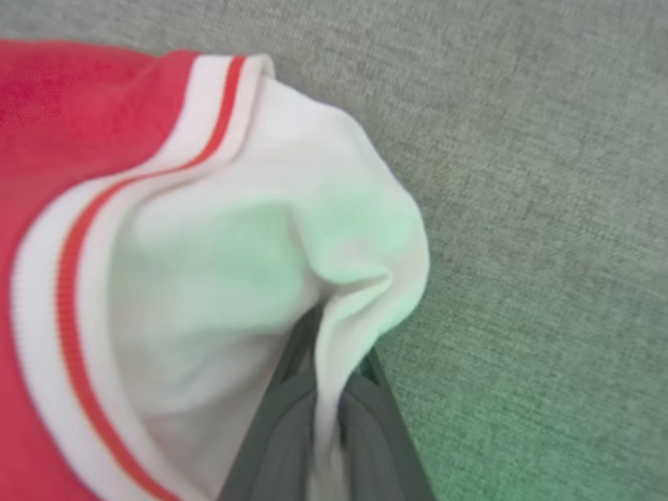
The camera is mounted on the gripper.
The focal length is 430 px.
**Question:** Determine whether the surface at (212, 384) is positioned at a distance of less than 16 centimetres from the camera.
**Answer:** yes

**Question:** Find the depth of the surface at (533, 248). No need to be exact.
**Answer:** That's 9 centimetres.

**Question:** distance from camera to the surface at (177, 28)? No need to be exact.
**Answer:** The camera is 10 centimetres from the surface at (177, 28).

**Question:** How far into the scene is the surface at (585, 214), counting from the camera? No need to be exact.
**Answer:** Somewhere near 9 centimetres.

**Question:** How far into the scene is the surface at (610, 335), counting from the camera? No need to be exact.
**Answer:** That's 9 centimetres.

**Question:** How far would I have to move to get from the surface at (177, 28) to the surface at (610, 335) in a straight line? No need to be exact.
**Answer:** Best guess: 12 centimetres.

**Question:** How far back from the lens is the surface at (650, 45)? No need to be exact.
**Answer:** The surface at (650, 45) sits about 10 centimetres away.

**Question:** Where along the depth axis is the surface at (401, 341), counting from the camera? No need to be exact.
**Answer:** Close to 9 centimetres.

